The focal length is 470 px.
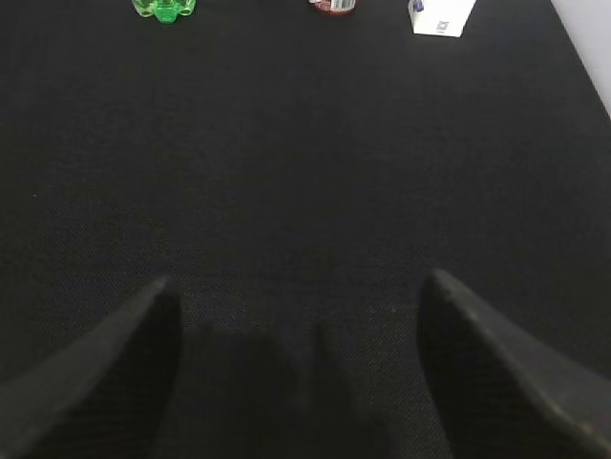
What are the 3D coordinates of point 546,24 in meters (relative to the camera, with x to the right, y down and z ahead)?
(0.252, -0.198, 0.498)

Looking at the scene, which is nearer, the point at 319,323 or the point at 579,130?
the point at 319,323

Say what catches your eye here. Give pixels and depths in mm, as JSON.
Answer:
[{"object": "white carton", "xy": [441, 14], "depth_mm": 454}]

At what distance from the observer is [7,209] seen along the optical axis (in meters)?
0.307

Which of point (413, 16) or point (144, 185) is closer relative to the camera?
point (144, 185)

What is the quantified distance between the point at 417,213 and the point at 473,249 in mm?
44

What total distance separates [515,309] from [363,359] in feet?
0.348

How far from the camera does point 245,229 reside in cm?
31.6

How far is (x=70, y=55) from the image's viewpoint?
15.77 inches

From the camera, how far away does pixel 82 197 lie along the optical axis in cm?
31.9

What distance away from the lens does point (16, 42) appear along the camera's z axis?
1.325 ft

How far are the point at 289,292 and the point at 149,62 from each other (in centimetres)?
24.5

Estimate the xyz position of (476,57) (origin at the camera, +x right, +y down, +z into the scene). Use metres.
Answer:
(0.162, -0.147, 0.451)

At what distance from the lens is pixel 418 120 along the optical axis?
1.290ft

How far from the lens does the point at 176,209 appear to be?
0.320 meters

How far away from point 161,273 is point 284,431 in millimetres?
119

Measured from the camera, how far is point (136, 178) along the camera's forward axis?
332 mm

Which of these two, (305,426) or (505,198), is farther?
(505,198)
